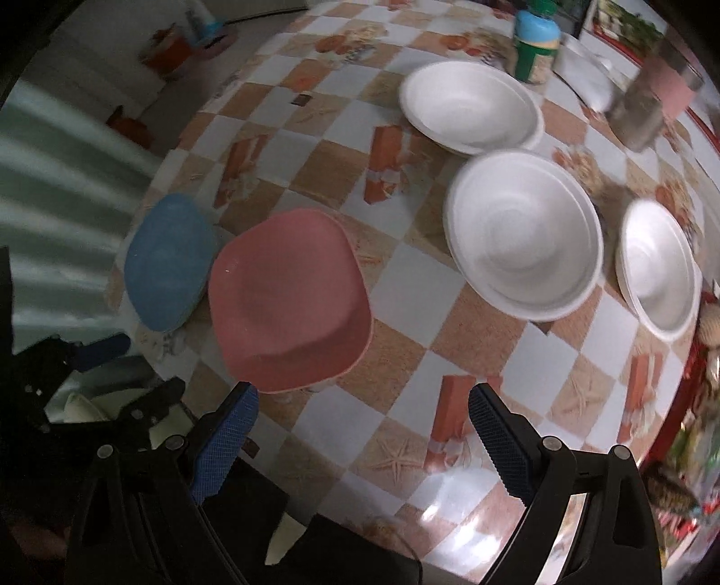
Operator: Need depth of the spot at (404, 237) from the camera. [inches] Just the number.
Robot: 8.7
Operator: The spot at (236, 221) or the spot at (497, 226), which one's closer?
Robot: spot at (497, 226)
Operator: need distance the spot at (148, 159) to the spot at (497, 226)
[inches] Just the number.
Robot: 32.5
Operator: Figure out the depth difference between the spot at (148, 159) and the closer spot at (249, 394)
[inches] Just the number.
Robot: 15.8
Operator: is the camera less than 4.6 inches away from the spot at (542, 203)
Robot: No.
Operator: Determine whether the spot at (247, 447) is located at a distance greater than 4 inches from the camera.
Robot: Yes.
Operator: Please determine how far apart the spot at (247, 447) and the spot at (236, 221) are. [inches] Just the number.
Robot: 9.0
